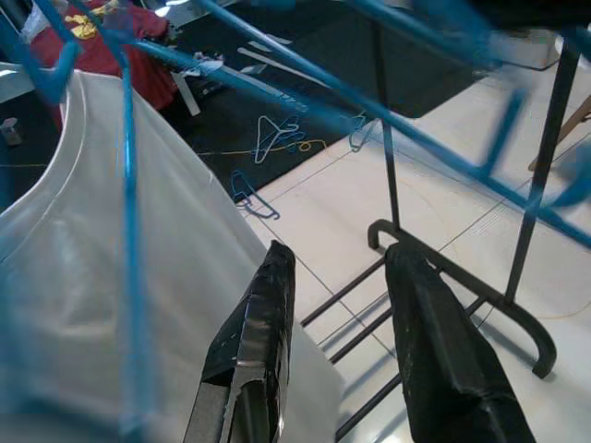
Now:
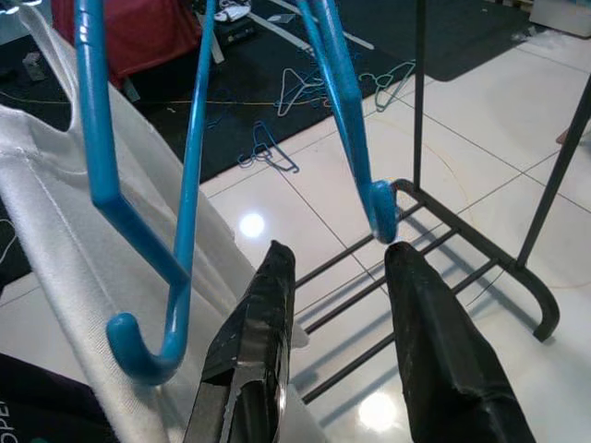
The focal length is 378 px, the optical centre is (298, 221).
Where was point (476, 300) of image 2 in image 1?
hidden
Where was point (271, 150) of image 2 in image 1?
[251, 198]
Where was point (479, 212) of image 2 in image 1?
[462, 247]
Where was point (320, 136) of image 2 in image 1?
[298, 180]
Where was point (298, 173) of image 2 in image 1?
[279, 219]
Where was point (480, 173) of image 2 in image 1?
[459, 206]
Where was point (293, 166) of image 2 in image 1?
[273, 213]
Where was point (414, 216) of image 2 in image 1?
hidden
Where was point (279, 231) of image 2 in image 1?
hidden
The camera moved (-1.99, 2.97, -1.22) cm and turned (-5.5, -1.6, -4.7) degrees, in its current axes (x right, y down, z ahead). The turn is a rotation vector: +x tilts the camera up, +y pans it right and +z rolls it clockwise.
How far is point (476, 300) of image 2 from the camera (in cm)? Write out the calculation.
Same point in image 1: hidden, so can't triangulate
Depth ≈ 80.5 cm
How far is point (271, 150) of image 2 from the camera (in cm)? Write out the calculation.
Same point in image 1: (251, 198)
Lens distortion: small
With the camera's turn undone = (251, 198) rotated by (5.5, 1.6, 4.7) degrees = (265, 158)
Disparity in y = 158 − 150 = 8 px, too small to triangulate
Depth ≈ 121.5 cm
